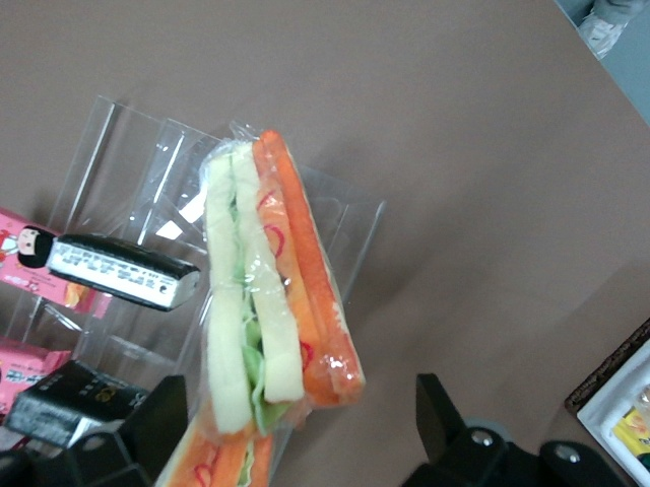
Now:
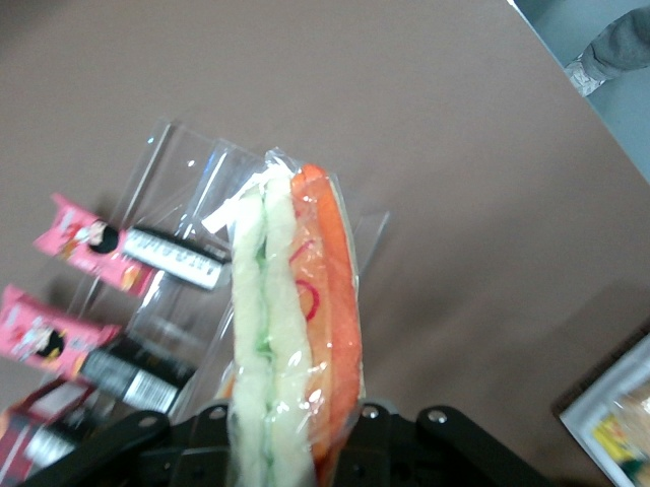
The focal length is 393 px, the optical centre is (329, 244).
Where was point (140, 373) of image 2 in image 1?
[86, 416]
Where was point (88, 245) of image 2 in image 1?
[18, 257]
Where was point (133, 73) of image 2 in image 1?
[62, 43]
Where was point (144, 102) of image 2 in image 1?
[80, 79]
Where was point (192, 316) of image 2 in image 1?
[157, 330]
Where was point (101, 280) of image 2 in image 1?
[43, 296]
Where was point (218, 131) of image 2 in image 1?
[173, 110]
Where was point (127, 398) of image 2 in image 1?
hidden
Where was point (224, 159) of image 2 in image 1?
[181, 145]
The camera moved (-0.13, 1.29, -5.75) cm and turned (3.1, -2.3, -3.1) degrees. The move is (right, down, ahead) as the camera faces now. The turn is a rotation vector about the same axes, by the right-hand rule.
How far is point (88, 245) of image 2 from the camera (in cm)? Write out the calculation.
In image 1: (18, 257)
Lens distortion: small
With the camera's turn undone = (18, 257) rotated by (-3.1, 2.3, 3.1) degrees = (41, 262)
Shift in x = 41 - 88 = -47 px
Pixels from centre = 41 - 329 = -288 px
Depth = (focal length * move right - pixels from centre * move ahead) / shift = (393 * (-0.13) - (-288) * (-5.75)) / (-47) = (-51.09 - 1656) / (-47) = -1707.09 / (-47) = 36.3 cm
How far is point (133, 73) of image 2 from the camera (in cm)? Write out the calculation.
In image 1: (62, 43)
Lens distortion: small
With the camera's turn undone = (62, 43) rotated by (-3.1, 2.3, 3.1) degrees = (101, 61)
Shift in x = 101 - 133 = -32 px
Pixels from centre = 101 - 329 = -228 px
Depth = (focal length * move right - pixels from centre * move ahead) / shift = (393 * (-0.13) - (-228) * (-5.75)) / (-32) = (-51.09 - 1311) / (-32) = -1362.09 / (-32) = 42.6 cm
